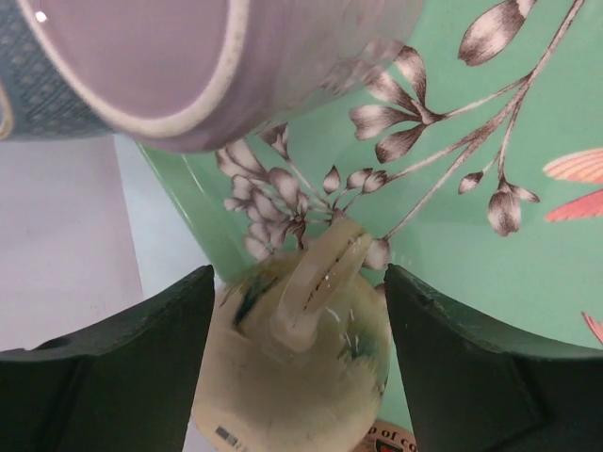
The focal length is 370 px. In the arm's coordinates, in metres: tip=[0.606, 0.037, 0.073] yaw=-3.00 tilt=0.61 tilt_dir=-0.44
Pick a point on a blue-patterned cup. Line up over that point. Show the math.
Blue-patterned cup: pixel (40, 108)
Where the gripper would land: (300, 272)
Offset right in the picture ~ -0.076 m
Offset up in the picture ~ 0.064 m
Picture right, in the arm's axes = (cos(yaw), sin(yaw)) = (cos(-3.00), sin(-3.00)) = (-0.990, -0.141)
Picture up, in the arm's axes = (-sin(yaw), cos(yaw)) = (0.141, -0.990)
Move = offset right * picture right + offset up * picture up = -0.076 * (-0.990, -0.141) + 0.064 * (0.141, -0.990) = (0.084, -0.053) m
Goal = tip + move = (0.606, 0.037) + (0.084, -0.053) = (0.690, -0.016) m
Length of the move = sqrt(0.084**2 + (-0.053)**2) = 0.099 m
Lined up to begin with (within 0.02 m)? 0.099 >= 0.02, so no
